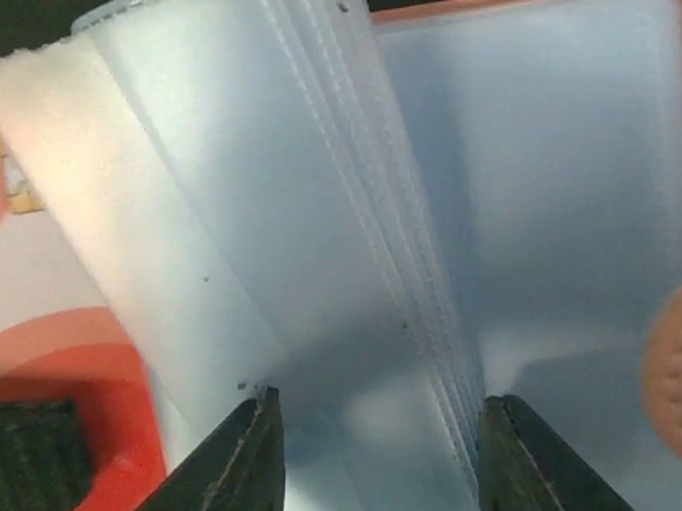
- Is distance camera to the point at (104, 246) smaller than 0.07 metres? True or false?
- false
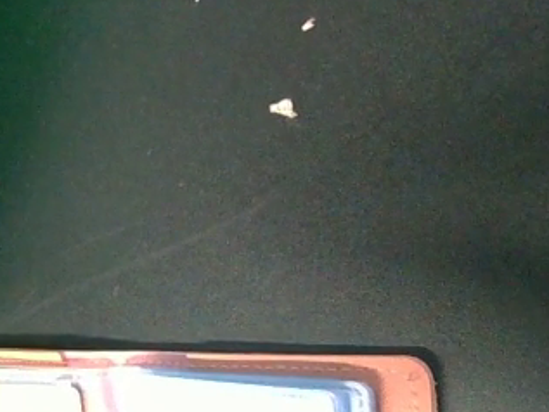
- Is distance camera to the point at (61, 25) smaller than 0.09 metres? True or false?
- false
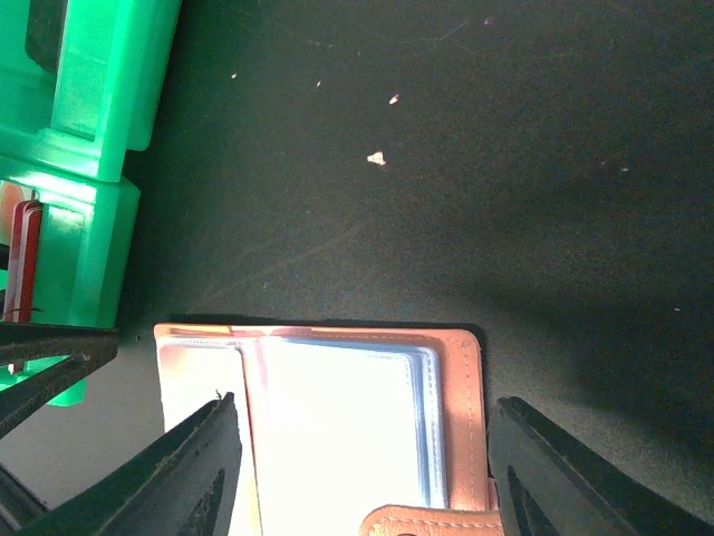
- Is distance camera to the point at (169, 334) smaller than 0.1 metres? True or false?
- false
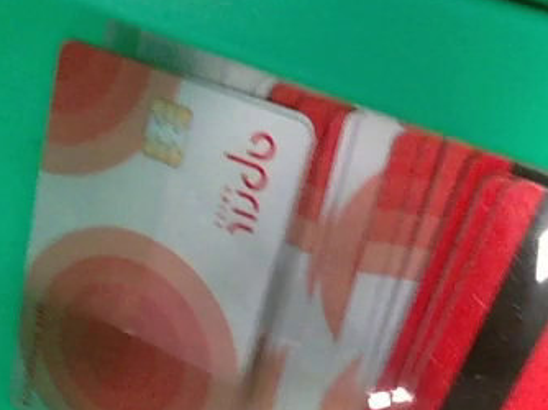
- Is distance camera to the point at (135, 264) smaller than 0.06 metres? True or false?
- false
